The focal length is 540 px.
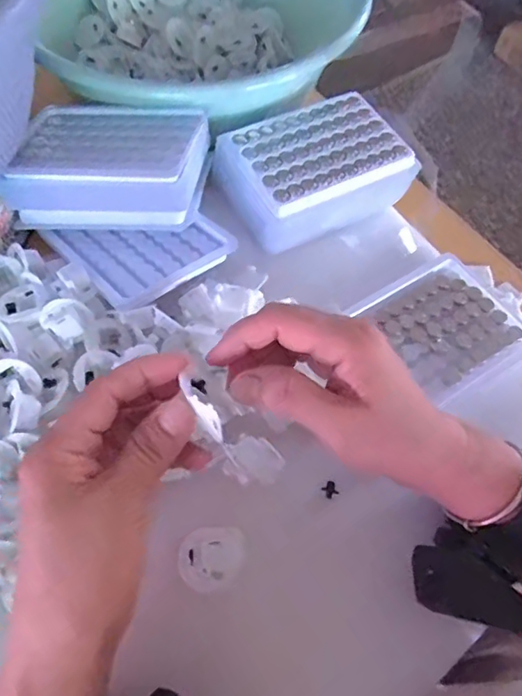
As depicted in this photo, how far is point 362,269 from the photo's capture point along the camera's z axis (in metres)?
0.407

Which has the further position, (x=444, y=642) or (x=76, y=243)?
(x=76, y=243)

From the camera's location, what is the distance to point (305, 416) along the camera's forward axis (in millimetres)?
256

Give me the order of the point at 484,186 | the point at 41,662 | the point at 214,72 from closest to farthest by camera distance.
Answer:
the point at 41,662, the point at 214,72, the point at 484,186

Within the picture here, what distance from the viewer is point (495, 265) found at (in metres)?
0.430

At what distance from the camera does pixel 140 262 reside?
37.6 cm

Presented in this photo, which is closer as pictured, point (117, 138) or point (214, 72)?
point (117, 138)

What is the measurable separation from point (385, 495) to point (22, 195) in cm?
30.9

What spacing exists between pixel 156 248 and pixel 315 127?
15.4 centimetres

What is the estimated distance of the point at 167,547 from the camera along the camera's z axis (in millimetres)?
302

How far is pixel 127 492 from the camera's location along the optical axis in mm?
232

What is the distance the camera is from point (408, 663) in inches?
11.67

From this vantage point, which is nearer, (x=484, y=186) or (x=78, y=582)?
(x=78, y=582)

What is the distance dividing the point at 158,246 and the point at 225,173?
0.277 feet

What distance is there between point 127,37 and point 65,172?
227mm

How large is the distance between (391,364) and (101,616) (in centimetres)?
16.7

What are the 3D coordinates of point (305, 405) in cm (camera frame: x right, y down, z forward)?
(2.1, 2.7, 25.7)

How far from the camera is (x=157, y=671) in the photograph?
272 millimetres

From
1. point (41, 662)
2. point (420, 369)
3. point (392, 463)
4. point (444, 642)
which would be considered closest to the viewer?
point (41, 662)

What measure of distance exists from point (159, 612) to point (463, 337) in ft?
0.849

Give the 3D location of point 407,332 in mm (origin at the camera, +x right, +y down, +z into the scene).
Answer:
(101, -11, 376)

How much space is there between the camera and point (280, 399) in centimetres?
25.8

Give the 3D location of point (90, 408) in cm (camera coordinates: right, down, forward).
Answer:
(-7.7, 2.8, 24.5)
